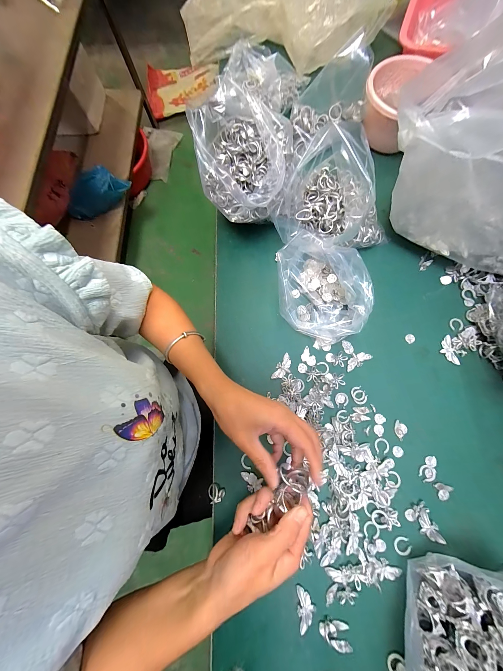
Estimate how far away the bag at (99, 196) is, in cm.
98.7
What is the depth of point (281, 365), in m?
0.38
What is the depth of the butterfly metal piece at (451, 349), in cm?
37.9
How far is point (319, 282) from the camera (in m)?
0.32
